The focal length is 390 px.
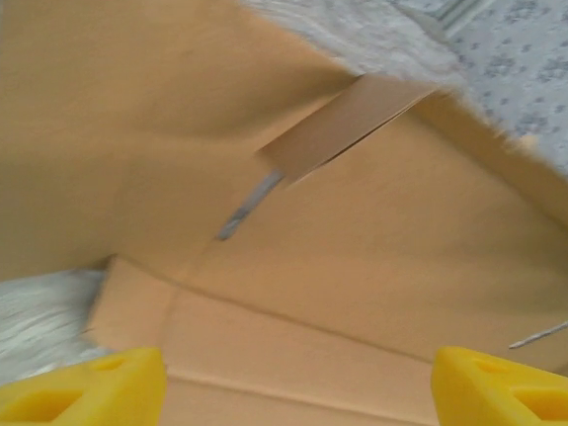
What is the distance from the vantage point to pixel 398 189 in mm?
193

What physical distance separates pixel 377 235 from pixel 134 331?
147 millimetres

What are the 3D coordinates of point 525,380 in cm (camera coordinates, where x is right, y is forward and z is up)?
(4.5, 7.0, -3.1)

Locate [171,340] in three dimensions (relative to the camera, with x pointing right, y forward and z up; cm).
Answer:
(-6.6, 22.5, -7.4)

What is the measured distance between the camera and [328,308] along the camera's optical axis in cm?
26.8

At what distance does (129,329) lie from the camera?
0.214 meters

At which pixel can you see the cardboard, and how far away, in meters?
[366,233], 0.219 meters

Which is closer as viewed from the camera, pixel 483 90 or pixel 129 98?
pixel 129 98

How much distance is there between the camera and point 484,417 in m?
0.067

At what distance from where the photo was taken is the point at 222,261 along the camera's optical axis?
0.229 meters

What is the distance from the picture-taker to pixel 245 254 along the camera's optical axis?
8.90 inches

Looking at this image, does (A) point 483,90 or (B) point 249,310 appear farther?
(A) point 483,90

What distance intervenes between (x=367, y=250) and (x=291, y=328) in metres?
0.085

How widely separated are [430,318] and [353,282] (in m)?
0.079

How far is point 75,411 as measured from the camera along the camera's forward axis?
0.203 feet

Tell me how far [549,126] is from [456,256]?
1.741 feet

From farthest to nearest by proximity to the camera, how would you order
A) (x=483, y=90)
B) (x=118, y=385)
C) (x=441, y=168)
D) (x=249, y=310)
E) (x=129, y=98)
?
(x=483, y=90)
(x=249, y=310)
(x=441, y=168)
(x=129, y=98)
(x=118, y=385)

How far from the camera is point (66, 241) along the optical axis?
0.633ft
